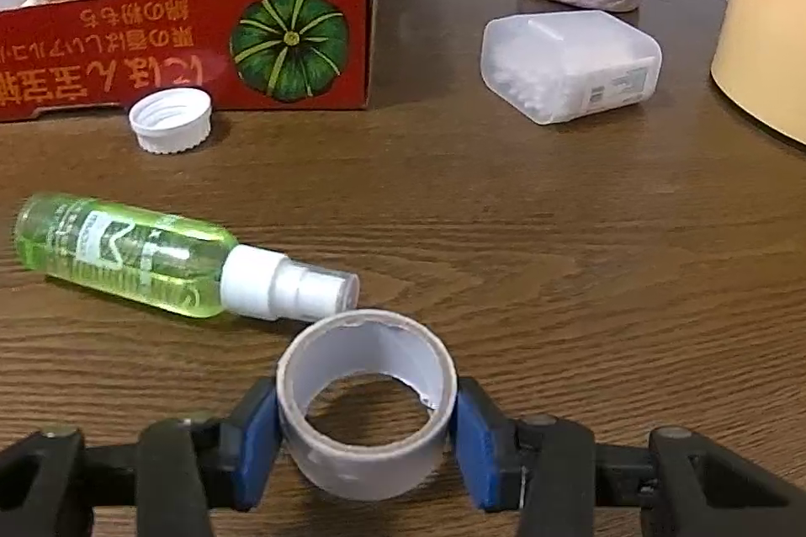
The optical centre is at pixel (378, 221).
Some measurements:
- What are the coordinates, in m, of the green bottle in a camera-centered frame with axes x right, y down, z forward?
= (-0.065, 0.005, 0.194)
